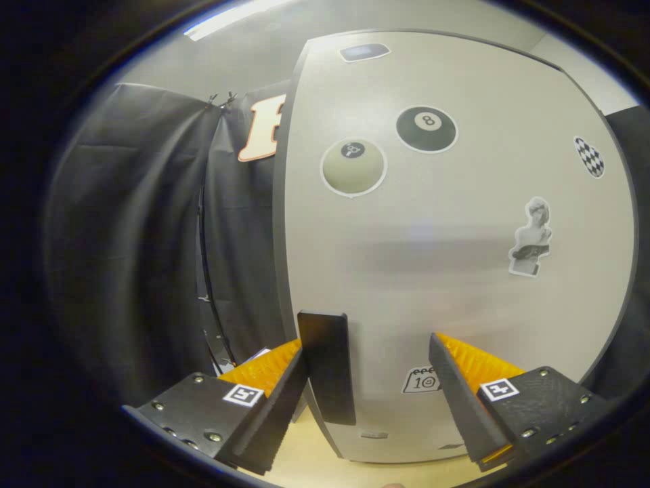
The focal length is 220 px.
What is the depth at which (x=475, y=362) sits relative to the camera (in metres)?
0.081

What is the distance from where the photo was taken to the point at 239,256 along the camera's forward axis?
0.598 metres

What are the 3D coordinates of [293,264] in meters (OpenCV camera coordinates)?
(-0.021, 0.015, 0.143)

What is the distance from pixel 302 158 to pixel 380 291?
0.111 meters

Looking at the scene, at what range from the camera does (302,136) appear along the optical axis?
138 mm

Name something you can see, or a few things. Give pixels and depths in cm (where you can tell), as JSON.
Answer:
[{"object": "dark handle", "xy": [327, 373], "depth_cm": 12.0}, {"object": "cabinet door", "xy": [449, 257], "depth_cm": 11.9}, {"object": "pale desk", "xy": [303, 468]}]

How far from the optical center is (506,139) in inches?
4.03

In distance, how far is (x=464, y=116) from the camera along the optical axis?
11.0 centimetres

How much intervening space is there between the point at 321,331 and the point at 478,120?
19.5 centimetres

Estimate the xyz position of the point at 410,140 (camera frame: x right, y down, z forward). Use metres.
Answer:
(0.051, -0.078, 0.121)

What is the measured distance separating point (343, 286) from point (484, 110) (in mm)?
182

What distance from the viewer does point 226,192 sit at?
23.26 inches

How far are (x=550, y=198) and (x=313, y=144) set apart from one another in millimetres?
179

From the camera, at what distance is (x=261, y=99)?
54.6 centimetres

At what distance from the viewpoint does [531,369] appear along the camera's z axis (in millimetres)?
99
